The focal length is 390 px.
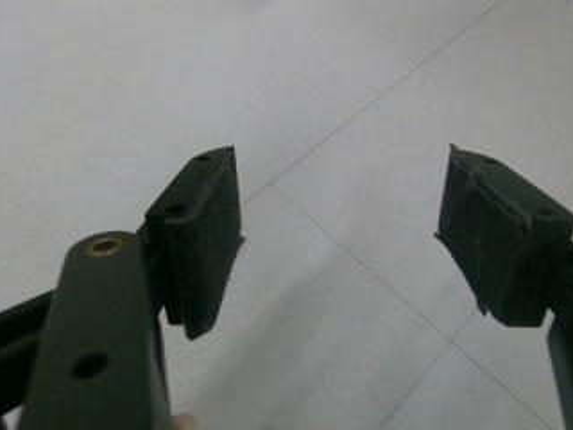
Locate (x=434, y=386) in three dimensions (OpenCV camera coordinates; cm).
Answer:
(4.8, 5.6, 12.2)

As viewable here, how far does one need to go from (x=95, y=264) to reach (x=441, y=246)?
0.119 m

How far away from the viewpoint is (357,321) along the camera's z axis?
0.444ft

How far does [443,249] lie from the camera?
0.145 metres

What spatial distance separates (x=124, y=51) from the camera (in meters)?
0.221

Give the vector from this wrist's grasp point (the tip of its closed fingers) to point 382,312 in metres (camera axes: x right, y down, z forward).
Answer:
(0.021, 0.039, 0.029)

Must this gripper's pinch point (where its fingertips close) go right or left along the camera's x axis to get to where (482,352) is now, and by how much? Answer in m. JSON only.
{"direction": "right", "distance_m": 0.053}

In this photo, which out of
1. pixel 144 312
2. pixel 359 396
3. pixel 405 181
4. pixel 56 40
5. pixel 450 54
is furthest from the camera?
pixel 56 40

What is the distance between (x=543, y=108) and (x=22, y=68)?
27.0 centimetres

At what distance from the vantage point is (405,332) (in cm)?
13.2

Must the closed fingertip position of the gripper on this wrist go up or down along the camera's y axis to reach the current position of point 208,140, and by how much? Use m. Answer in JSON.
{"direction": "up", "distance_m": 0.030}

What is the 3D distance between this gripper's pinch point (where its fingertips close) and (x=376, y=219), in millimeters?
54

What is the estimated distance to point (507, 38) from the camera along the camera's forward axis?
0.661 feet

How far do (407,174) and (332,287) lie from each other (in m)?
0.060

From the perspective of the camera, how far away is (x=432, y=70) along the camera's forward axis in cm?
19.4

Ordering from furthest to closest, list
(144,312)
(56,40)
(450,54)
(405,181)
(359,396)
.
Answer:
(56,40) > (450,54) > (405,181) > (359,396) > (144,312)

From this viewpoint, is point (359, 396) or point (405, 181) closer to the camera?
point (359, 396)

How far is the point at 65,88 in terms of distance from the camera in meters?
0.209

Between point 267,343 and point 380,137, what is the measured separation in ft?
0.337

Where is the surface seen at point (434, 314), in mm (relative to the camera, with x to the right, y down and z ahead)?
(52, 35, 134)

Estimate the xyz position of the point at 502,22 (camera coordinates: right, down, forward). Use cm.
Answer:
(12.1, -10.8, 20.8)

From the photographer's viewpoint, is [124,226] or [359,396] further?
[124,226]

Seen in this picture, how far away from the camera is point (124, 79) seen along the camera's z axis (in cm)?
20.9

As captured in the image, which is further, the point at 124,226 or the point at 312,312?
the point at 124,226

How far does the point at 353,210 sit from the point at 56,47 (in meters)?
0.195

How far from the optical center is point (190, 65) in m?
0.211

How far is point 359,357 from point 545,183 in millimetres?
108
